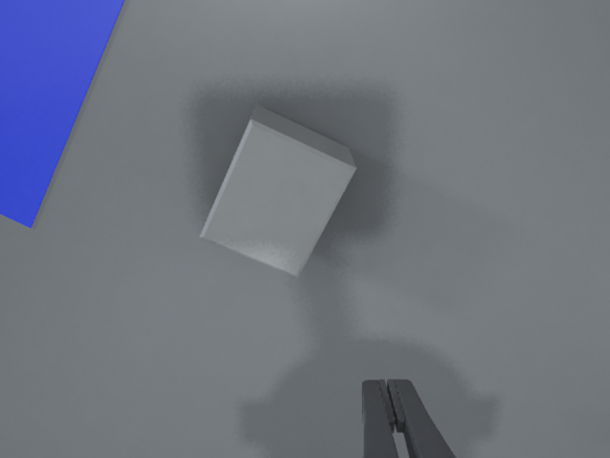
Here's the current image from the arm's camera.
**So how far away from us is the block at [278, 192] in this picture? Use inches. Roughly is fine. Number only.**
5

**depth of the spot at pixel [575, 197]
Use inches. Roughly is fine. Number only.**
6

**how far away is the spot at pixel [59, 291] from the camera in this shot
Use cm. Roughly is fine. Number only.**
16

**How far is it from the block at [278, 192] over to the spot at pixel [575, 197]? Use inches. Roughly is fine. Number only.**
3

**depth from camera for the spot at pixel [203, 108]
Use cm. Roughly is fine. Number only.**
13

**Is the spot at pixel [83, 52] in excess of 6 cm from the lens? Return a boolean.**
true

